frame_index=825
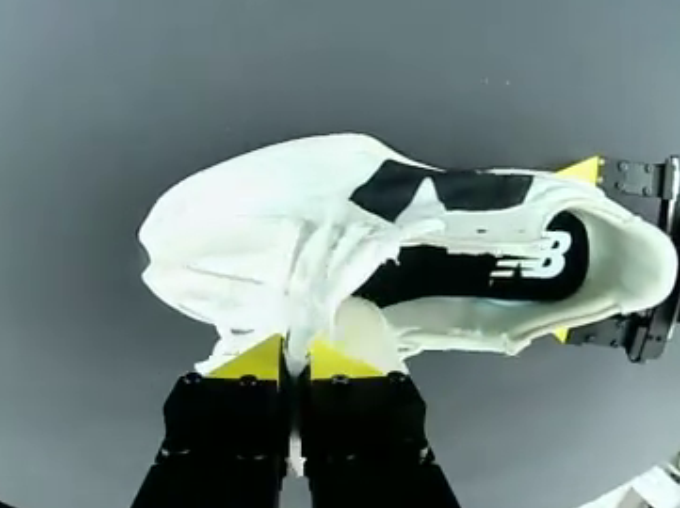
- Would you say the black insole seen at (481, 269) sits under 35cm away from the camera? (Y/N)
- Y
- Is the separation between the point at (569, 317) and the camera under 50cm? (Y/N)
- Y
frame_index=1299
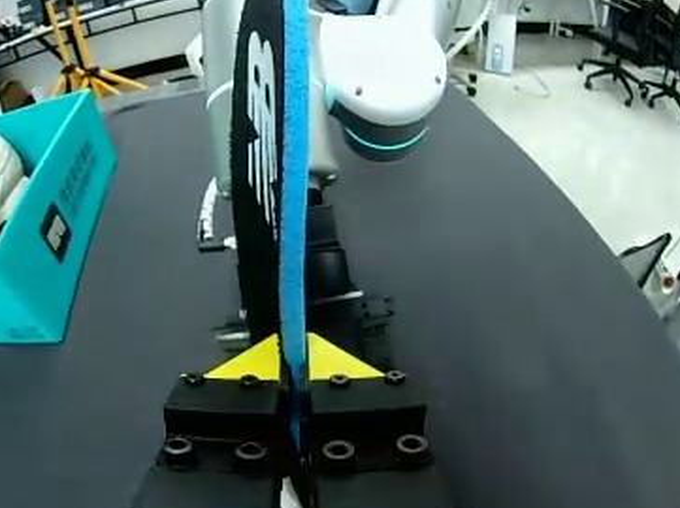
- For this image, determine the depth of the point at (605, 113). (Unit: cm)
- 217.9cm
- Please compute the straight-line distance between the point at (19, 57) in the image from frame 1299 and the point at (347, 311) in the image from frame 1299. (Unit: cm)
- 332.7cm
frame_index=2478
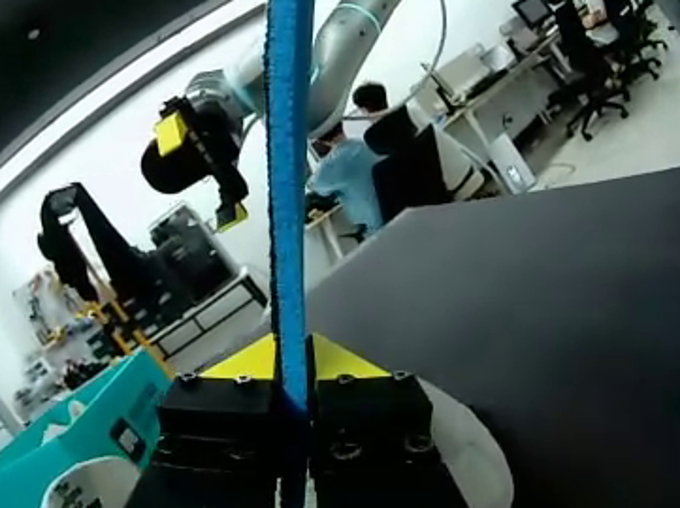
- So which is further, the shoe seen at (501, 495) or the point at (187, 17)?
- The point at (187, 17)
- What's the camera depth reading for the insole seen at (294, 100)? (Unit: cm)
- 6.9cm
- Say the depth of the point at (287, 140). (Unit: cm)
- 7.2cm
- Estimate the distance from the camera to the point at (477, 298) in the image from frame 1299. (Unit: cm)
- 40.5cm
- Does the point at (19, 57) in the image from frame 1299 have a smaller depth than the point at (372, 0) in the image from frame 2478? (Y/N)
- N
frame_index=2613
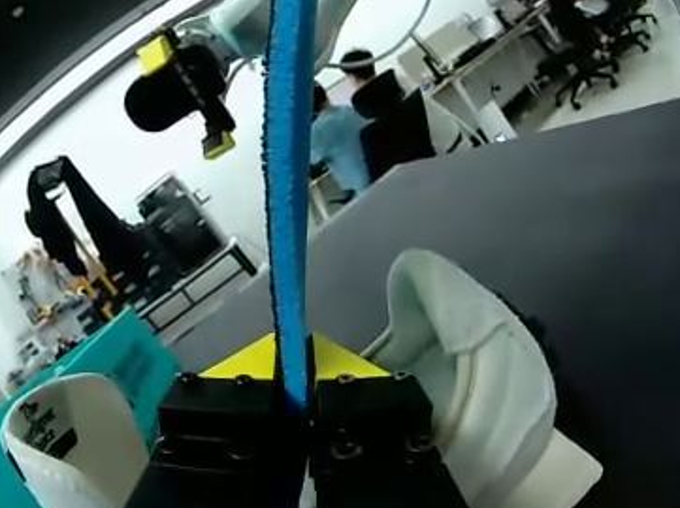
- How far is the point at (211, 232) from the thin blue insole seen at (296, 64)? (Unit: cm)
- 274.6cm
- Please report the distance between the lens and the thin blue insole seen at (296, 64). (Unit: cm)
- 6.6cm
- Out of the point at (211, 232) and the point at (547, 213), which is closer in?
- The point at (547, 213)
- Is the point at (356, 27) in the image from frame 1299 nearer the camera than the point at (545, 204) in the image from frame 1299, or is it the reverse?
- The point at (356, 27) in the image from frame 1299
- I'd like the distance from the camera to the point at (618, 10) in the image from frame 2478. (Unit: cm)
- 207.3cm
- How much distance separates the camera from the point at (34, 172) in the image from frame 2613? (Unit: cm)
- 178.5cm
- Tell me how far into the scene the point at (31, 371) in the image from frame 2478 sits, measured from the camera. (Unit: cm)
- 264.5cm
